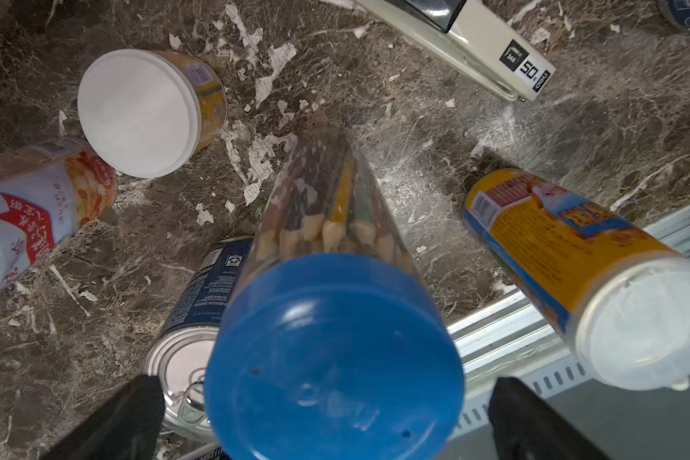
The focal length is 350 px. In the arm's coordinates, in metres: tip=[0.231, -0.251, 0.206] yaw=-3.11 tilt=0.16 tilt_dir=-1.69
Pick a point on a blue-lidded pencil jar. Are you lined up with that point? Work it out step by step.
Blue-lidded pencil jar: at (334, 376)
Where the gripper would land: (326, 394)
Error right in the picture: about 0.003 m
Error up in the picture: about 0.016 m
Picture right, in the arm's axes = (cos(yaw), sin(yaw)) = (cos(-3.11), sin(-3.11)) = (-1.000, -0.032)
Picture up, in the arm's axes = (-sin(yaw), cos(yaw)) = (0.032, -1.000)
Move = error right * picture right + error up * picture up = 0.003 * (-1.000, -0.032) + 0.016 * (0.032, -1.000) = (-0.002, -0.016) m
Target = tip + move = (0.231, -0.251) + (-0.002, -0.016) = (0.229, -0.267) m
Length of the move = sqrt((-0.002)^2 + (-0.016)^2) = 0.016 m
Lined up (within 0.02 m)? 0.016 < 0.02, so yes
